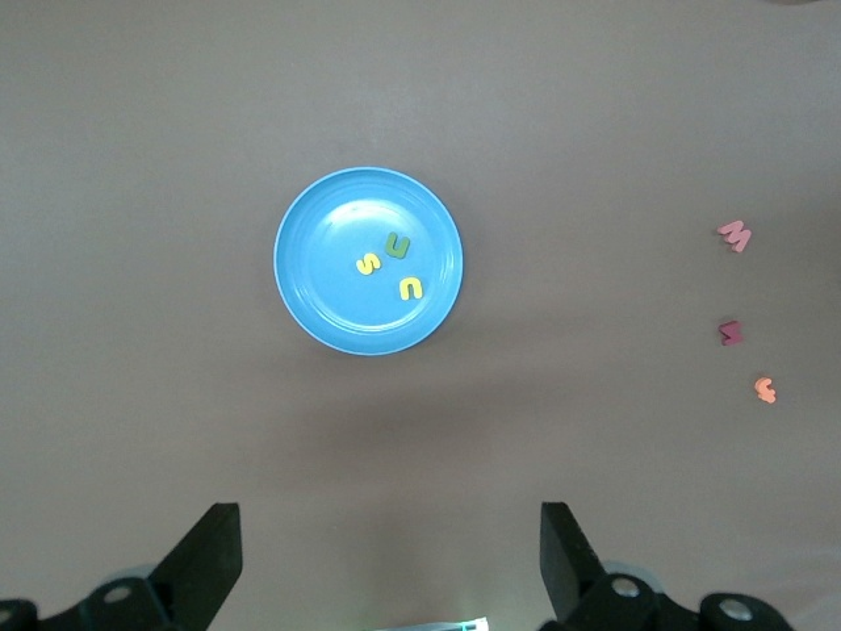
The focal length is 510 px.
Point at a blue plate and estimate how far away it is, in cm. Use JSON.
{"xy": [369, 243], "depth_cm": 54.7}
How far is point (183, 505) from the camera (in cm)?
60.7
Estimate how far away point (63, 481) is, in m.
0.60
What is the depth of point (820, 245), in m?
0.57
